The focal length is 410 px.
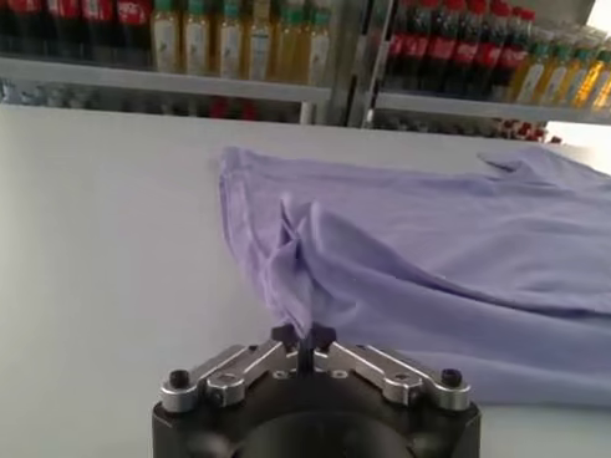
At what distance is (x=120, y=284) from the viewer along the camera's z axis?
0.242m

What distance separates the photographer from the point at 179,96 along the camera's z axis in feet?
3.736

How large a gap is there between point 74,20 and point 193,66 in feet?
0.859

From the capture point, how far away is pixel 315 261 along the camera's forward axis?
27.1cm

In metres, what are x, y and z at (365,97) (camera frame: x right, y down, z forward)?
(0.135, -0.303, 0.965)

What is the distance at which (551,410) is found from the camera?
226 mm

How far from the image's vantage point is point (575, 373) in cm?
24.6

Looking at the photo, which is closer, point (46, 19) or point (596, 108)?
point (46, 19)

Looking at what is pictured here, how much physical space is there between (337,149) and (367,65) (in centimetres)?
54.1

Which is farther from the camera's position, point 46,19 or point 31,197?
point 46,19

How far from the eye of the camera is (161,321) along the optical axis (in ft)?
0.735

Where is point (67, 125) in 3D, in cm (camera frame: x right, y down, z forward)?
(-25.1, -10.9, 41.5)

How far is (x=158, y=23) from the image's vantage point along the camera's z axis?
88.1cm

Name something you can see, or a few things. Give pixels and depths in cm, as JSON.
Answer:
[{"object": "fabric", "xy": [477, 269], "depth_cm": 32.1}]

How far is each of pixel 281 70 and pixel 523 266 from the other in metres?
0.826

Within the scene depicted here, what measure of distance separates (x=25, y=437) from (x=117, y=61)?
933mm

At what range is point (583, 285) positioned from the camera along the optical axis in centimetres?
32.6

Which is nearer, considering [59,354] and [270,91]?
[59,354]
